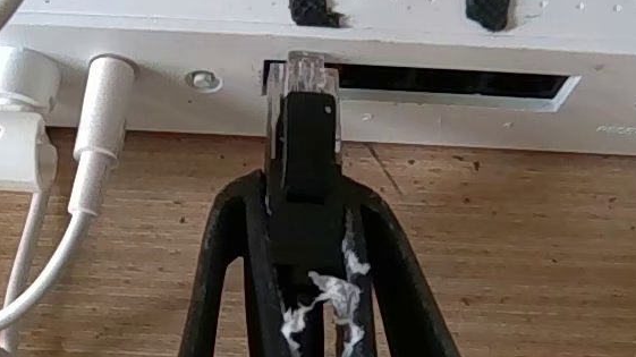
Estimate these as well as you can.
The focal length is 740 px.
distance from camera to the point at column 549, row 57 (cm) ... 13
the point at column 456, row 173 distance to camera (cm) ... 15
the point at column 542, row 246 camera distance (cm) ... 15
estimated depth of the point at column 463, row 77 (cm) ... 14
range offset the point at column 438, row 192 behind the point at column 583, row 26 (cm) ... 2
